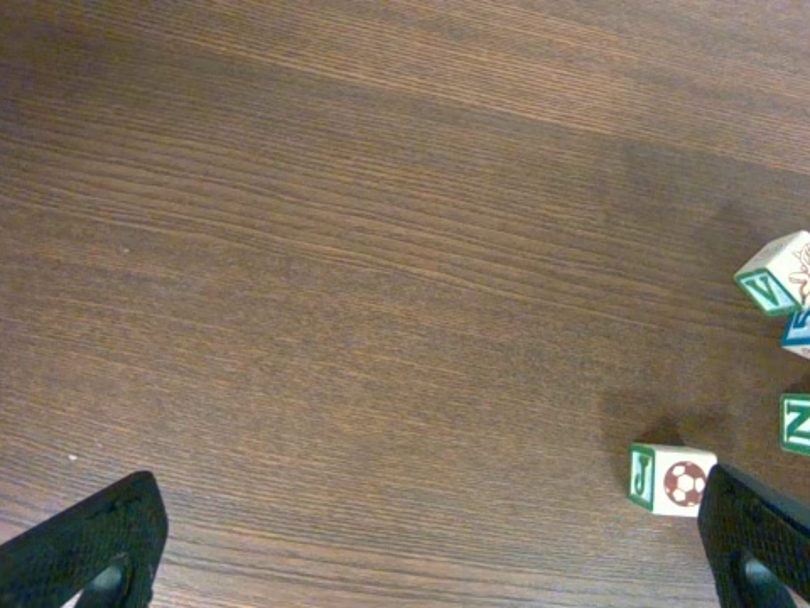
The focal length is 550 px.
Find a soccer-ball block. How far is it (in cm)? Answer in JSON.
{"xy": [669, 466], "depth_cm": 25.9}
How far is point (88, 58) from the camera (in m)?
0.305
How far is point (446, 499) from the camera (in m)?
0.281
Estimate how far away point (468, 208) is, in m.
0.304
